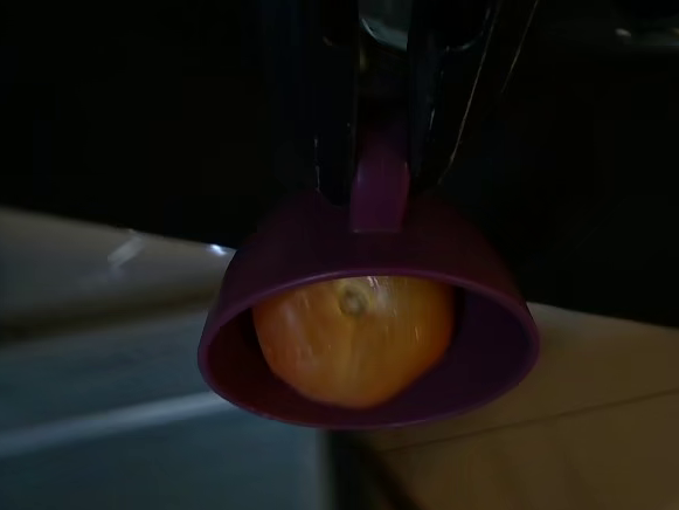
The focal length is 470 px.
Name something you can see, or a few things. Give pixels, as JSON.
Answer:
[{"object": "purple bowl", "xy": [367, 321]}]

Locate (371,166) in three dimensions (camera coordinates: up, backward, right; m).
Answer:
(0.015, -0.079, 0.005)

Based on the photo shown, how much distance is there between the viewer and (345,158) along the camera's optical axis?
0.251 ft

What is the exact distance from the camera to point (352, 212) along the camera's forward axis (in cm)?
8.8

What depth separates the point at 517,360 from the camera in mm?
121

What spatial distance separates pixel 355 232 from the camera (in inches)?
3.51

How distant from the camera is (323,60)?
6.0cm

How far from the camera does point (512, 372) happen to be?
125 mm

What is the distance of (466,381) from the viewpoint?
0.136m

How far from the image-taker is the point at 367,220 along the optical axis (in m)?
0.087
